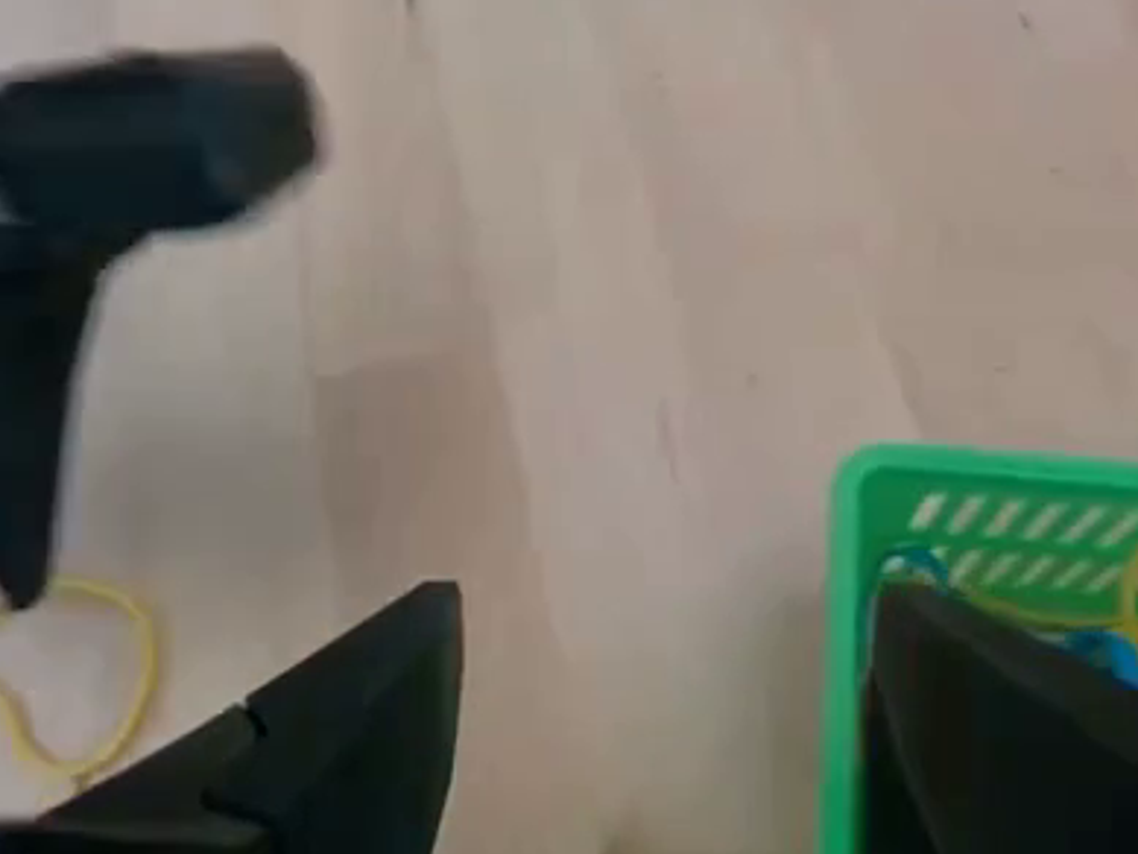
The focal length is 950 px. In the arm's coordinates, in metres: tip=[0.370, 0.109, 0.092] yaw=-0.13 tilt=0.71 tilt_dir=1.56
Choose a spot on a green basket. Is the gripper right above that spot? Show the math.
Green basket: pixel (1127, 574)
Going straight down, the gripper lands at: (693, 711)
Error right in the image ≈ 0.085 m
Error up in the image ≈ 0.023 m
Image right, in the arm's axes = (cos(yaw), sin(yaw)) = (cos(-0.13), sin(-0.13)) = (0.992, -0.130)
Image up, in the arm's axes = (-sin(yaw), cos(yaw)) = (0.130, 0.992)
Move = error right × image right + error up × image up = 0.085 × (0.992, -0.130) + 0.023 × (0.130, 0.992) = (0.087, 0.012) m
Goal = tip + move = (0.370, 0.109) + (0.087, 0.012) = (0.457, 0.121) m
Distance to move = √(0.087² + 0.012²) = 0.088 m
Lined up (within 0.02 m)? 0.088 ≥ 0.02, so no
